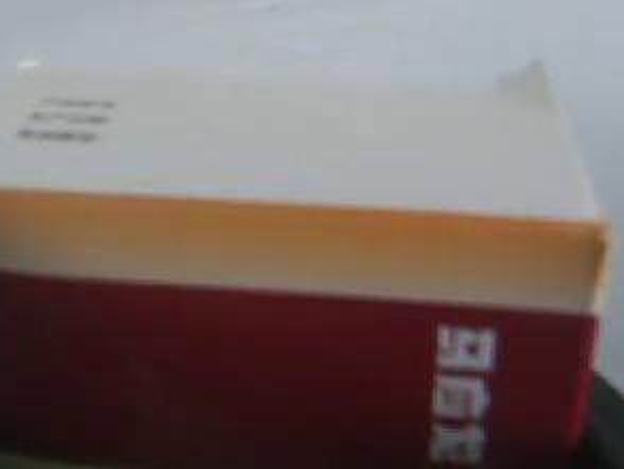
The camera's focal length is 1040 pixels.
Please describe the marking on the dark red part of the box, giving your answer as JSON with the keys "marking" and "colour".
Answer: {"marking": "large printed characters", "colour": "white"}
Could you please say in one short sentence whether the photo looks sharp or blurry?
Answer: The photo looks blurry.
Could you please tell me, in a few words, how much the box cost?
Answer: The photo can't show that.
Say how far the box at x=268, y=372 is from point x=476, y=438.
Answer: ~1.8 centimeters.
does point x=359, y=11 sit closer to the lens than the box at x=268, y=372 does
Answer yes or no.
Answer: No.
